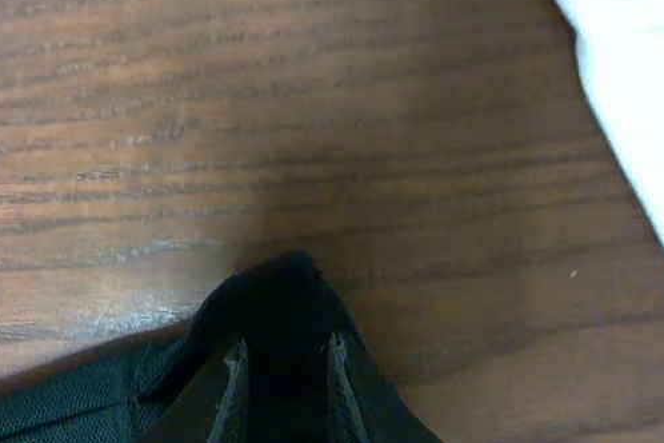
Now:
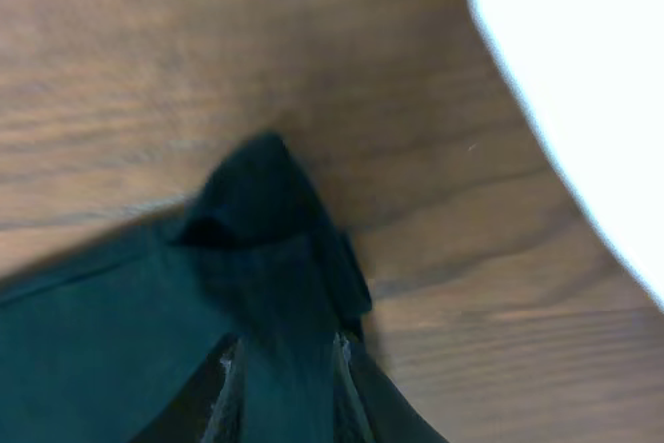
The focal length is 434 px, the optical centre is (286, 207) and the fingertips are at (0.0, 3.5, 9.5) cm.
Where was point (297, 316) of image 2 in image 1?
out of view
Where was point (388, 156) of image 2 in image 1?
[455, 279]
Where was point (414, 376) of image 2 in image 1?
out of view
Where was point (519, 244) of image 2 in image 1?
[635, 417]
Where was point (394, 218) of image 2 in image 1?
[459, 365]
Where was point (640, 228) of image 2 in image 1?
out of view
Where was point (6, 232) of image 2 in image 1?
out of view
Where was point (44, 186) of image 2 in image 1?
out of view
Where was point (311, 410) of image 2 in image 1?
out of view
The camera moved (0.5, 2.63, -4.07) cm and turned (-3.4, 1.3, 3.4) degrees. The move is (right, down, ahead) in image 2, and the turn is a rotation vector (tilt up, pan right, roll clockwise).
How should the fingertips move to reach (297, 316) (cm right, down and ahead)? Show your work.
Match in image 1: out of view, so can't triangulate
Depth ~ 15.0 cm
Right of the camera = (x - centre x) * depth / focal length = (297 - 286) * 15.0 / 434 = 0.4 cm
Down from the camera = (y - centre y) * depth / focal length = (316 - 207) * 15.0 / 434 = 3.8 cm
Offset = (right, down, depth) - fingertips = (0.4, 3.8, 15.0) - (0.0, 3.5, 9.5) = (0.4, 0.3, 5.5) cm
Between the fingers? no
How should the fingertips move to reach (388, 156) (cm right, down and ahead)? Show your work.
Match in image 1: (455, 279)
Lens distortion: small
Without the rotation = (455, 279) rotated by (3.4, -1.3, -3.4) degrees = (446, 243)
Disparity in y = 243 - 156 = 87 px
Pixels from centre = 243 - 207 = 36 px
Depth = (focal length * move down - pixels from centre * move ahead) / disparity = (434 * 2.63 - 36 * (-4.07)) / 87 = (1141.42 - (-146.52)) / 87 = 1287.94 / 87 = 14.8 cm
Right of the camera = (x - centre x) * depth / focal length = (388 - 286) * 14.8 / 434 = 3.5 cm
Down from the camera = (y - centre y) * depth / focal length = (156 - 207) * 14.8 / 434 = -1.7 cm
Offset = (right, down, depth) - fingertips = (3.5, -1.7, 14.8) - (0.0, 3.5, 9.5) = (3.5, -5.2, 5.3) cm
Between the fingers? no
